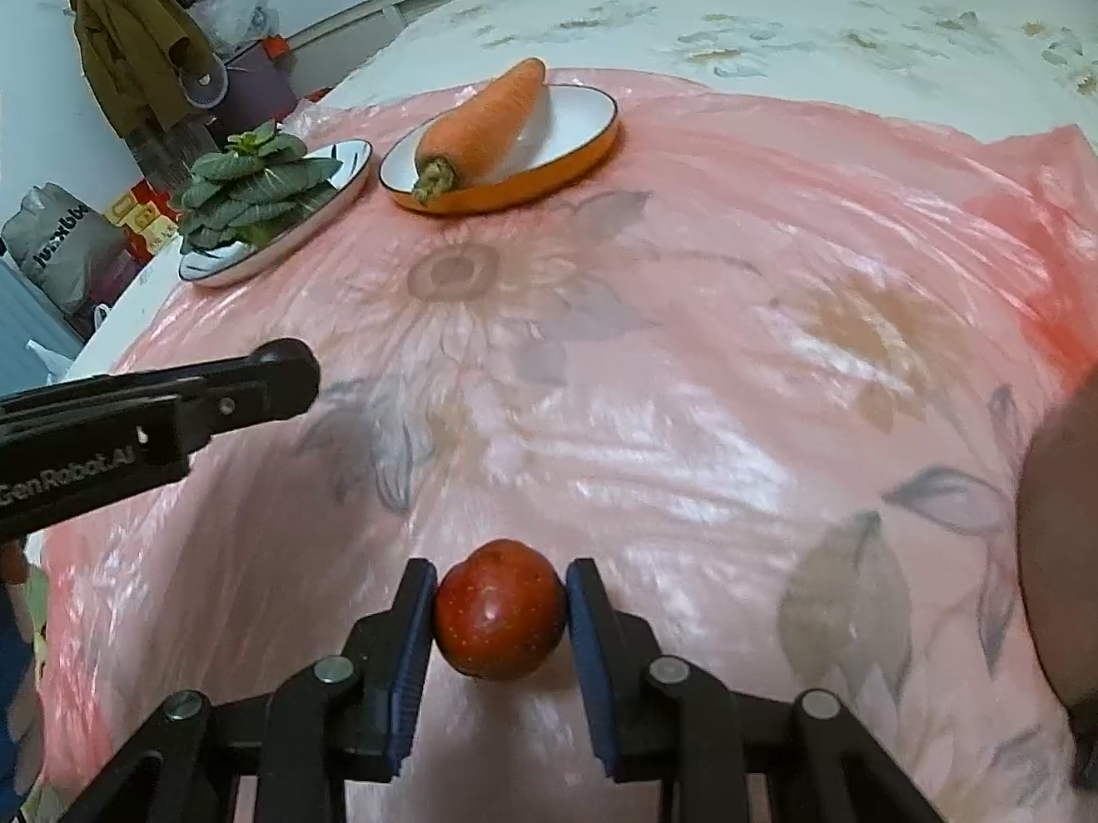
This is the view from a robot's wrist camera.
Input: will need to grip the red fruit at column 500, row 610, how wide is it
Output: 2.8 centimeters
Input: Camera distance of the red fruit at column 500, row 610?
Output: 10.0 centimeters
